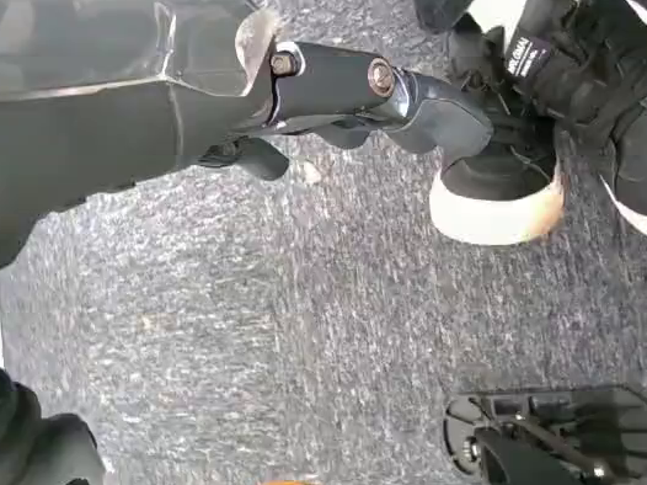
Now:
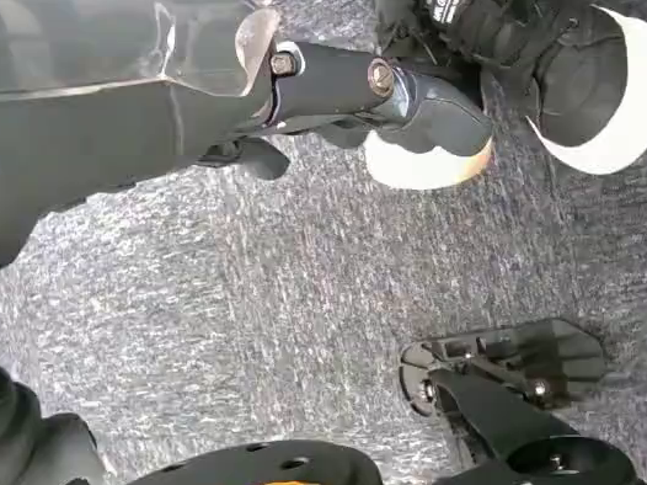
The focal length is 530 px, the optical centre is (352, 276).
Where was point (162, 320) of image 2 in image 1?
[209, 345]
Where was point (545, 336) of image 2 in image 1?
[605, 404]
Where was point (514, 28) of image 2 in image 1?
[593, 87]
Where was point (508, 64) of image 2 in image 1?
[585, 122]
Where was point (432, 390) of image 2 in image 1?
[477, 450]
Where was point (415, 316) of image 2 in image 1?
[464, 367]
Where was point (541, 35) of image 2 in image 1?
[622, 95]
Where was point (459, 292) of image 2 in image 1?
[513, 347]
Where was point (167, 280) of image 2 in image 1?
[217, 305]
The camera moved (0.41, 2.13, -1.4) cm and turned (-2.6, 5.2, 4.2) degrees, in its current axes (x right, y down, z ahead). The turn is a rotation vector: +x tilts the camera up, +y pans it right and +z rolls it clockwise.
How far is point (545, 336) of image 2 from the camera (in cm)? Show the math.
Match in image 1: (605, 404)
Lens distortion: small
Without the rotation = (605, 404) rotated by (2.6, -5.2, -4.2) degrees = (554, 358)
Disparity in y = 358 − 336 = 22 px
Pixels from centre = 358 − 276 = 82 px
Depth = (focal length × move down − pixels from centre × move ahead) / disparity = (530 × 2.13 − 82 × (-1.4)) / 22 = (1128.9 − (-114.8)) / 22 = 1243.7 / 22 = 56.5 cm
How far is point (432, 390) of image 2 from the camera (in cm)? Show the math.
Match in image 1: (477, 450)
Lens distortion: small
Without the rotation = (477, 450) rotated by (2.6, -5.2, -4.2) degrees = (437, 413)
Disparity in y = 413 − 390 = 23 px
Pixels from centre = 413 − 276 = 137 px
Depth = (focal length × move down − pixels from centre × move ahead) / disparity = (530 × 2.13 − 137 × (-1.4)) / 23 = (1128.9 − (-191.8)) / 23 = 1320.7 / 23 = 57.4 cm
